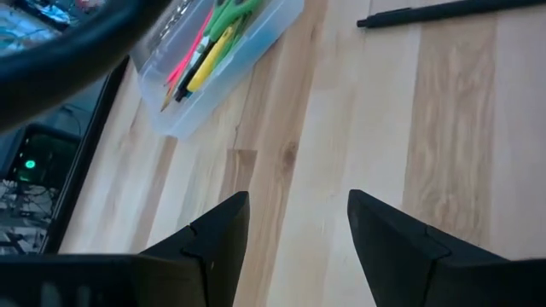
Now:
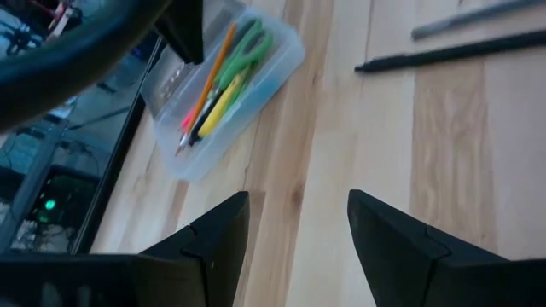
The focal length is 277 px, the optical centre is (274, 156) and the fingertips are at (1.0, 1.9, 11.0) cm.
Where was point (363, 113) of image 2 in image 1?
[364, 70]
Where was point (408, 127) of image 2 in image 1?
[410, 86]
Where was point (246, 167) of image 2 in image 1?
[237, 125]
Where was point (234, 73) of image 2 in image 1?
[226, 24]
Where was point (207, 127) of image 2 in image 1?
[196, 82]
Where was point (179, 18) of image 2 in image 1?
out of view
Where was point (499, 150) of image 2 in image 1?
[502, 110]
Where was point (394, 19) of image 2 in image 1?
out of view
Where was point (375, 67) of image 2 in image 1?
[379, 23]
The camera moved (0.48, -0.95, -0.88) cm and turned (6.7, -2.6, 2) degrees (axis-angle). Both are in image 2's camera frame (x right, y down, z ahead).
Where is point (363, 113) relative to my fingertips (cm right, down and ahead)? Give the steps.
In image 1: (364, 70)
Lens distortion: small
With the camera's turn undone = (364, 70) rotated by (-6.7, 2.6, -2) degrees = (373, 100)
Parallax in y = 100 - 113 = -13 px
Pixels from centre = 100 - 156 = -56 px
Depth = (focal length · move down - pixels from centre · move ahead) / parallax = (277 · (-0.95) - (-56) · (-0.88)) / (-13) = (-263.15 - 49.28) / (-13) = -312.43 / (-13) = 24.0 cm
Right of the camera = (x - centre x) · depth / focal length = (363 - 274) · 24.0 / 277 = 7.7 cm
Down from the camera = (y - centre y) · depth / focal length = (113 - 156) · 24.0 / 277 = -3.7 cm
From the fingertips = (right, down, depth) - fingertips = (7.7, -3.7, 24.0) - (1.0, 1.9, 11.0) = (6.7, -5.6, 13.0) cm
Would closing now pinch that exact spot? no
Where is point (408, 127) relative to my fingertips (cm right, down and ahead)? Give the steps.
In image 1: (410, 86)
Lens distortion: small
With the camera's turn undone = (410, 86) rotated by (-6.7, 2.6, -2) degrees = (421, 114)
Parallax in x = 421 - 408 = 13 px
Pixels from centre = 421 - 274 = 147 px
Depth = (focal length · move right - pixels from centre · move ahead) / parallax = (277 · 0.48 - 147 · (-0.88)) / 13 = (132.96 - (-129.36)) / 13 = 262.32 / 13 = 20.2 cm
Right of the camera = (x - centre x) · depth / focal length = (408 - 274) · 20.2 / 277 = 9.8 cm
Down from the camera = (y - centre y) · depth / focal length = (127 - 156) · 20.2 / 277 = -2.1 cm
From the fingertips = (right, down, depth) - fingertips = (9.8, -2.1, 20.2) - (1.0, 1.9, 11.0) = (8.8, -4.0, 9.2) cm
Would closing now pinch that exact spot? no
